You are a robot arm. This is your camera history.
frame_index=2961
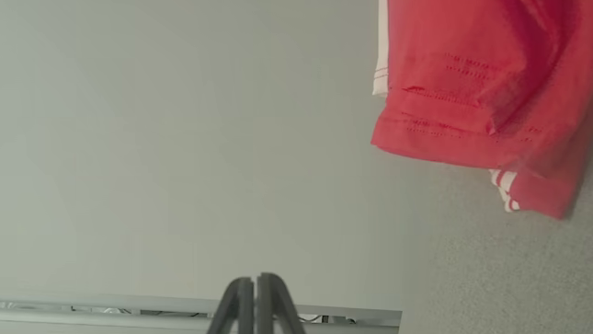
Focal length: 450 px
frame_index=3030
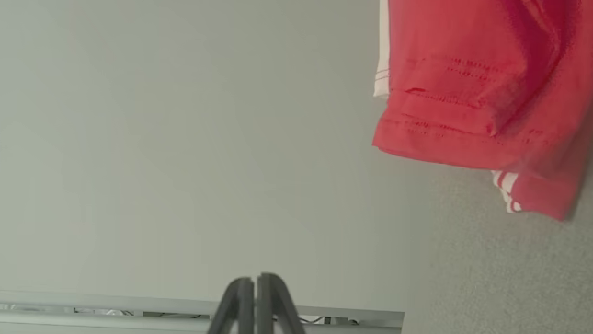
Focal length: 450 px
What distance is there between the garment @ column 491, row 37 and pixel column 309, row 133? 50.2 centimeters
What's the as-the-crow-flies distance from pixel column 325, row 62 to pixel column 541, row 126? 52.7 centimeters
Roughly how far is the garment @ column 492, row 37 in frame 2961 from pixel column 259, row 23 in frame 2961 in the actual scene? 52.3 centimeters
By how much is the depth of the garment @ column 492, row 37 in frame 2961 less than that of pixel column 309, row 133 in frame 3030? 49.7 centimeters
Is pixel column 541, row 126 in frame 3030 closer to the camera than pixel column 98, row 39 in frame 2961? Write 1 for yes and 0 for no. 1
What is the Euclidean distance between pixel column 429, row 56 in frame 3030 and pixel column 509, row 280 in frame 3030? 12.9 centimeters
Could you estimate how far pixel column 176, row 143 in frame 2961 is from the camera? 72.5 centimeters
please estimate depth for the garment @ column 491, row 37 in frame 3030 23.9 centimeters
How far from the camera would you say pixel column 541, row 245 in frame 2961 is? 23.1 centimeters
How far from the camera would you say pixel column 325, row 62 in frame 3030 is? 72.7 centimeters
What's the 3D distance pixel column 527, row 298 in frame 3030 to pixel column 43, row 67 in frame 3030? 72.8 centimeters
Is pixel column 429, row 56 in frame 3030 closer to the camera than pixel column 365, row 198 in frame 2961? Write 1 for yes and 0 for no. 1
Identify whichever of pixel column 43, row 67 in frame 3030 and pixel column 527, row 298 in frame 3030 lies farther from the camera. pixel column 43, row 67 in frame 3030
